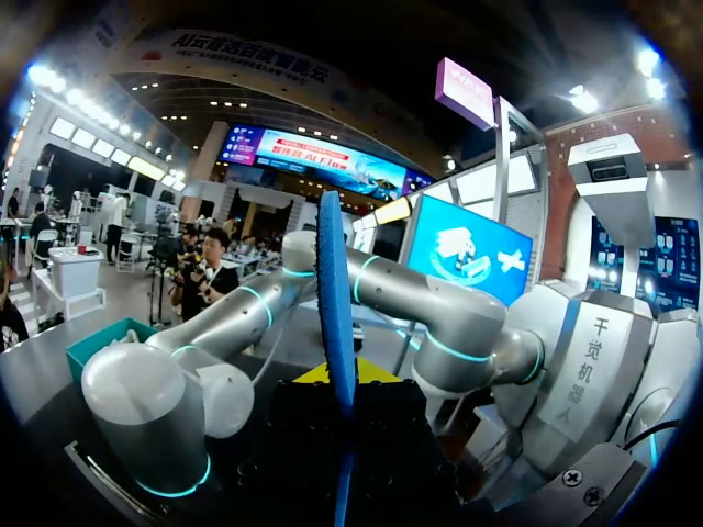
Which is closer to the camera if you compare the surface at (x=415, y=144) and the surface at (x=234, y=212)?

It looks like the surface at (x=415, y=144) is nearer.

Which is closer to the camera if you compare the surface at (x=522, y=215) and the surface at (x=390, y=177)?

It looks like the surface at (x=522, y=215) is nearer.

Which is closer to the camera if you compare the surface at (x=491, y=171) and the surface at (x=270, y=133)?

It looks like the surface at (x=491, y=171) is nearer.

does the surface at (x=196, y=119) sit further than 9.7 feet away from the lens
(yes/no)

yes

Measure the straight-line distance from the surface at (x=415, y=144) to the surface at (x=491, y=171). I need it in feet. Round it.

approx 11 feet

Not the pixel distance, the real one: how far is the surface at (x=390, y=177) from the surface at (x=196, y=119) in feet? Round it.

Just about 22 feet.

